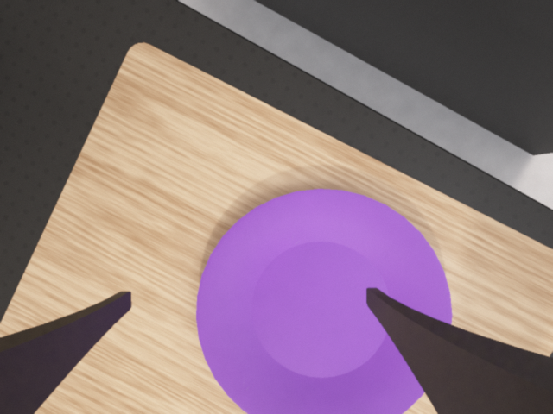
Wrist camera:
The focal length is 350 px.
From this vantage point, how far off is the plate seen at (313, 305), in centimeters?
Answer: I'd estimate 30.0 cm.
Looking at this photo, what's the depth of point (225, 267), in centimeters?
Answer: About 29.1 cm.
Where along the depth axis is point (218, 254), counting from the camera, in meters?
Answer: Depth: 0.288 m.
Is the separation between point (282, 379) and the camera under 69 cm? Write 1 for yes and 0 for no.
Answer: 1
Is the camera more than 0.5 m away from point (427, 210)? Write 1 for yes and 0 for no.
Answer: 0
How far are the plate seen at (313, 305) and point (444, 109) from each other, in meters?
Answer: Around 0.935 m.
